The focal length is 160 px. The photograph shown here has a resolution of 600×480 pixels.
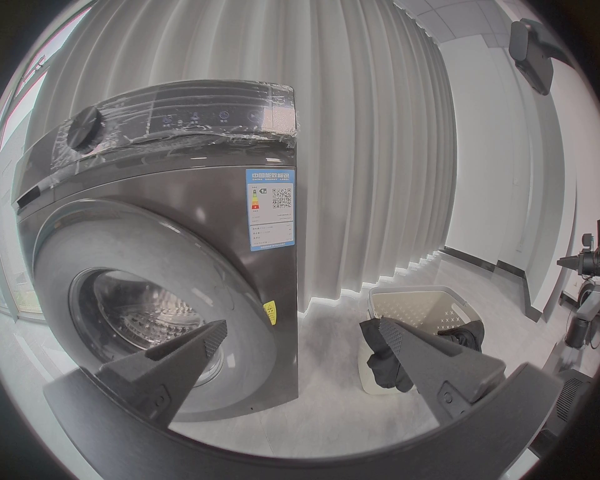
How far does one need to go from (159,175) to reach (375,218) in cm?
105.6

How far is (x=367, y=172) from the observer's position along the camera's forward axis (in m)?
0.811

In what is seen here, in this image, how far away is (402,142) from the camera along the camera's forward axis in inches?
34.03

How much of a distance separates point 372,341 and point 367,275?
0.794m

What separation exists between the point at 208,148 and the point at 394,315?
2.486ft

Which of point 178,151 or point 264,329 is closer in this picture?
point 178,151

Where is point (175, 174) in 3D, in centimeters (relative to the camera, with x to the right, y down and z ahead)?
(-14.5, -7.6, 15.2)

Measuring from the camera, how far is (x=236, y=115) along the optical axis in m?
0.157

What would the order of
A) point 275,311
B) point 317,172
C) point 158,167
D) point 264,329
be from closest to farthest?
1. point 158,167
2. point 264,329
3. point 275,311
4. point 317,172

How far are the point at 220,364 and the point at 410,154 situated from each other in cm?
138.0

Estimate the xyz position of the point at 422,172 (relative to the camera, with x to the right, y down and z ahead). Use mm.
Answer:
(958, -532, 1023)

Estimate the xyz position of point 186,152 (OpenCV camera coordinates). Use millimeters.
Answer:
(-130, -101, 150)

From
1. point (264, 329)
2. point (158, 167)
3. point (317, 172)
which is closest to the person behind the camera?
point (158, 167)

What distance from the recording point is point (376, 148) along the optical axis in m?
0.765

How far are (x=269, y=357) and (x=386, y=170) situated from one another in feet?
3.510

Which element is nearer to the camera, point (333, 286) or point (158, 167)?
point (158, 167)

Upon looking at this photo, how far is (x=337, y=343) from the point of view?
0.686 m

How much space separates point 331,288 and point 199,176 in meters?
0.926

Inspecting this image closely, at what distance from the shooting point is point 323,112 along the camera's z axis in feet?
2.153

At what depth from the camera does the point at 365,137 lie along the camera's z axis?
751mm

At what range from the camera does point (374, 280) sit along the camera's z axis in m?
1.118

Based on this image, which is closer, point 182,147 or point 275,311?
point 182,147

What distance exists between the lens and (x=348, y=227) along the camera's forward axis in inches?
32.28
